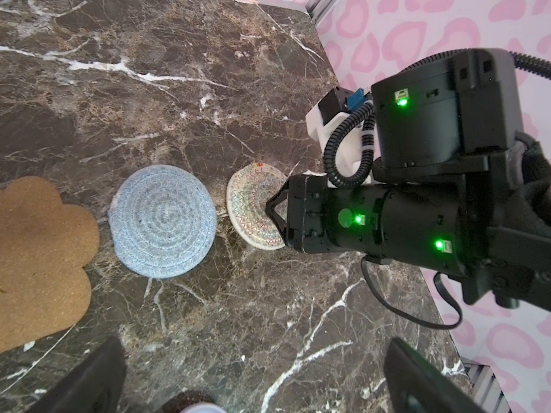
Tell me if the grey-blue coaster at [161, 211] is further right than the fingers. Return JSON.
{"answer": false}
How far does the hand have to reach forward to get level with the grey-blue coaster at [161, 211] (meters)? Return JSON.
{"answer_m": 0.178}
